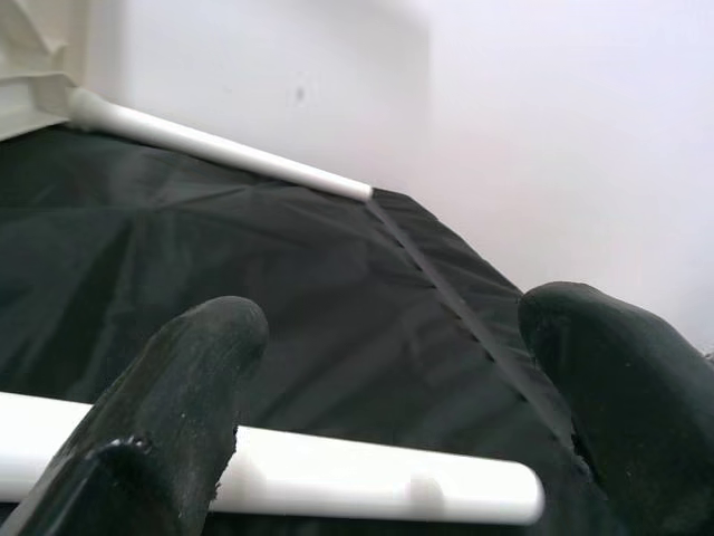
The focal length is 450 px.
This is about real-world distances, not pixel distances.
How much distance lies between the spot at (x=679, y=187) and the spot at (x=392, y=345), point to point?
About 0.809 m.
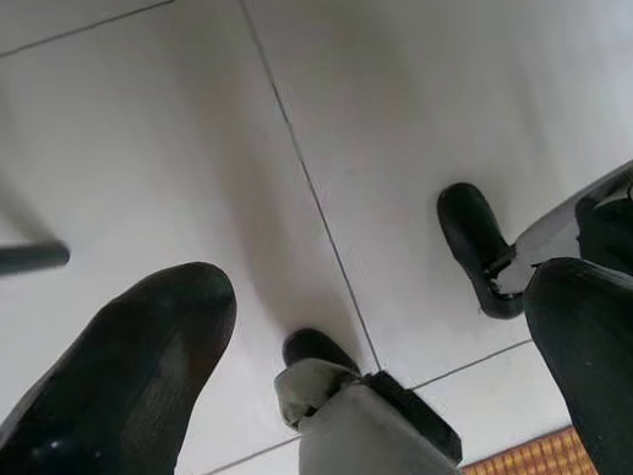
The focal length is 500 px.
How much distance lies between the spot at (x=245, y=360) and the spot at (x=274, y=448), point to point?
About 0.124 m.
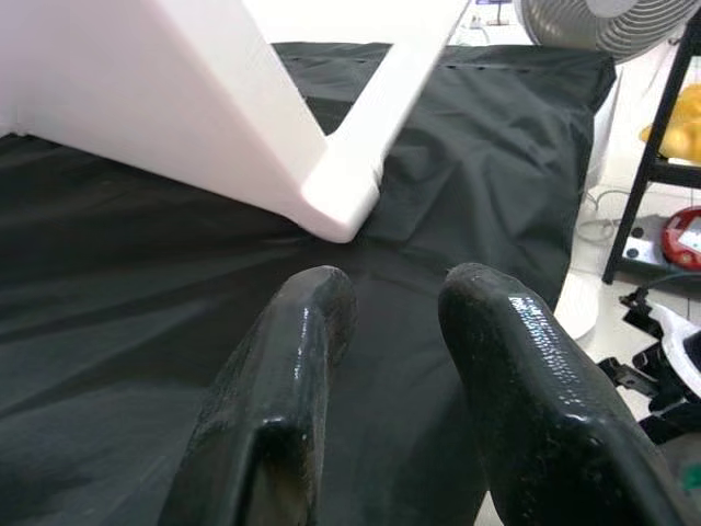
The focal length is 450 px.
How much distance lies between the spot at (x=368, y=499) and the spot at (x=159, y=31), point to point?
About 0.203 m.
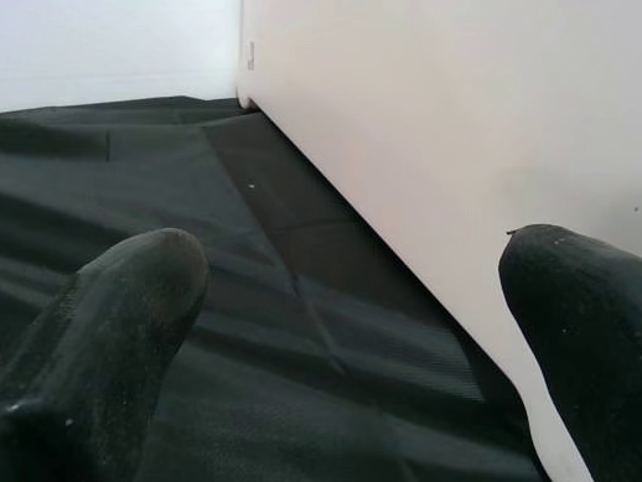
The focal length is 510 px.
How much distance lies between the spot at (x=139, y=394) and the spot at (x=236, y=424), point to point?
About 0.132 m.
